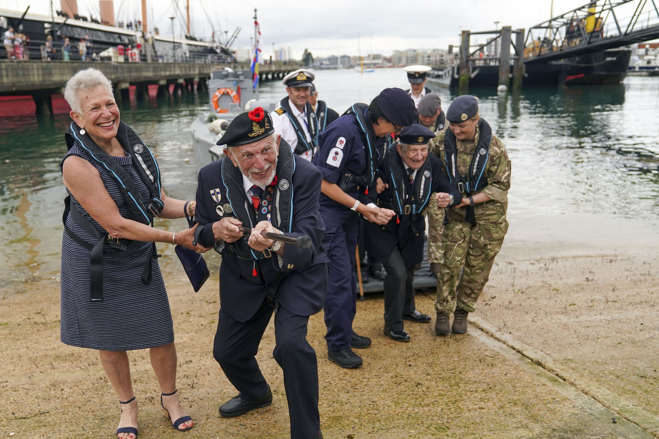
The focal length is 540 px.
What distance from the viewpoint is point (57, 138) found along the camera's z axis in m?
20.4

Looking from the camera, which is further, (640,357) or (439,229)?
(439,229)

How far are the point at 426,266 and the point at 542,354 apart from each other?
206cm

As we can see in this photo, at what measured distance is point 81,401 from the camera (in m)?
3.17

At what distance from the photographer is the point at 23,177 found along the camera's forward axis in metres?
12.9

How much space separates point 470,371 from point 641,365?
3.56 feet

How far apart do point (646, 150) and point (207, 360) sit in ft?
51.5

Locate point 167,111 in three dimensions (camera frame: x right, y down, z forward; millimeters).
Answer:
(-9910, -6596, 32906)

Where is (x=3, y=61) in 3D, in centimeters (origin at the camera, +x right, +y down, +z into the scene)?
(-1279, -619, 2117)

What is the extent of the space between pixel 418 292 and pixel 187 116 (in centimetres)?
2624

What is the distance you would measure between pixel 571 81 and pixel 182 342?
1906 inches

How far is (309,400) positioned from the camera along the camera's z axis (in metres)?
2.56

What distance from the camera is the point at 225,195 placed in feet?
8.77

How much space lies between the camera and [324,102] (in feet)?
18.6

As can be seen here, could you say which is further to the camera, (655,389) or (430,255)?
(430,255)

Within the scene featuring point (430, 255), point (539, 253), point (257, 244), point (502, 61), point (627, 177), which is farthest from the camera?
point (502, 61)

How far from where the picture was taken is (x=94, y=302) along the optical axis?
268 centimetres

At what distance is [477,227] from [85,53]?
31624 mm

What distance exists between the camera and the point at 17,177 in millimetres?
12906

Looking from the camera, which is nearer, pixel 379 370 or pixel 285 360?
pixel 285 360

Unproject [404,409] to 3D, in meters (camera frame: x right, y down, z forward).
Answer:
(0.42, 1.07, 3.04)

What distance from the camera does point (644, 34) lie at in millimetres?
23609

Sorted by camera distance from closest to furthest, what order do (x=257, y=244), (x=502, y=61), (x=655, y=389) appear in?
(x=257, y=244) → (x=655, y=389) → (x=502, y=61)
